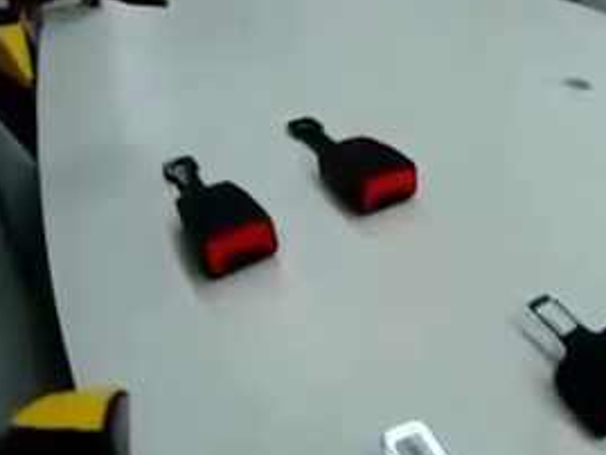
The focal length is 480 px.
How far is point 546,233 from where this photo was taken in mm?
295

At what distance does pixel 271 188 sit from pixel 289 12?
0.597m

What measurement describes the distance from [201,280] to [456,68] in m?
0.433

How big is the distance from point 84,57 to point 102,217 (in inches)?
19.81

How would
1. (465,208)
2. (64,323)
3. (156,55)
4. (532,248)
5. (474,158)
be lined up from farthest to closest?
(156,55), (474,158), (465,208), (532,248), (64,323)

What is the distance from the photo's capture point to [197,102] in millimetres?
503

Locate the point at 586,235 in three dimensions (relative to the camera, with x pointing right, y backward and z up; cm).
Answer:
(19.7, -29.0, -0.9)

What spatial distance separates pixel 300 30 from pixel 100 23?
50.9 centimetres

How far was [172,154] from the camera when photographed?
412mm

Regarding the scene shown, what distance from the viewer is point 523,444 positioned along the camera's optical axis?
0.182m

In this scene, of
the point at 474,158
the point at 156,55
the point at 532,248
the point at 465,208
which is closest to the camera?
the point at 532,248

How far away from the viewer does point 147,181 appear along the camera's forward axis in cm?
37.9

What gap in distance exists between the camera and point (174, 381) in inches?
8.97

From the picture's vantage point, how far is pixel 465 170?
0.363 m

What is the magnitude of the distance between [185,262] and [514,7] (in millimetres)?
912

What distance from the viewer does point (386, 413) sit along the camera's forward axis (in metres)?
0.206

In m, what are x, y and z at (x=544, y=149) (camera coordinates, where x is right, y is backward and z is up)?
(0.216, -0.383, 0.068)

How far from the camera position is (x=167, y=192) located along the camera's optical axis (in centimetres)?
36.4

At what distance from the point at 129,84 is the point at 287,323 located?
17.65 inches

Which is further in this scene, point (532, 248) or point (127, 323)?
point (532, 248)

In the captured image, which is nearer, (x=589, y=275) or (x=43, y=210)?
(x=589, y=275)

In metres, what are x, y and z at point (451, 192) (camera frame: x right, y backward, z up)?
(0.110, -0.341, 0.025)

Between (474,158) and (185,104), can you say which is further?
(185,104)
